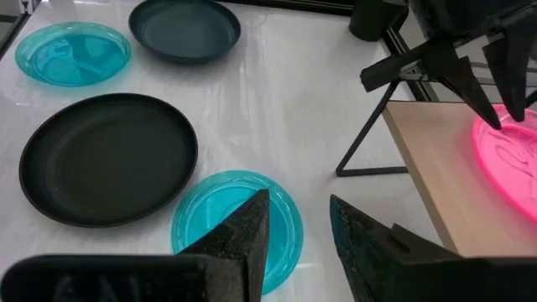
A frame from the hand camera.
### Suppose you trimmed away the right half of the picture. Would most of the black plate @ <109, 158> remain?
Yes.

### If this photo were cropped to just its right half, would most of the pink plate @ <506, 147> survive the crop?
Yes.

